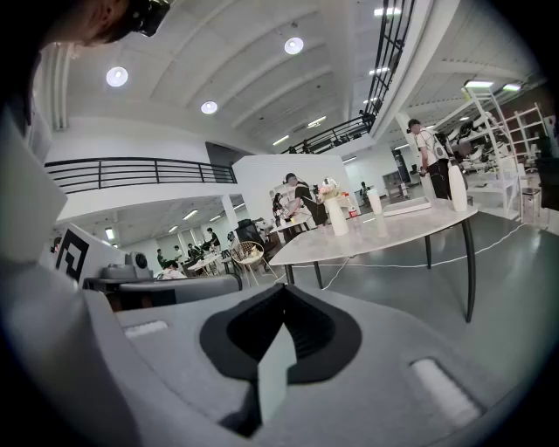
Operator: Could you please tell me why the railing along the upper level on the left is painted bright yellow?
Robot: That railing is actually black.
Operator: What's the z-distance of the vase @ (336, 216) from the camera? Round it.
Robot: 0.8 metres
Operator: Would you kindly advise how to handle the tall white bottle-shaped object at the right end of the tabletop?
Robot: Please grip it gently around its body and keep it upright, as it is tall and narrow and could tip over.
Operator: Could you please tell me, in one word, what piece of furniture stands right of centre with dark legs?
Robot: Table
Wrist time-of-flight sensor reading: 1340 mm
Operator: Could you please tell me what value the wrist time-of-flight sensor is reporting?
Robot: The wrist time-of-flight sensor is reporting 1340 mm.
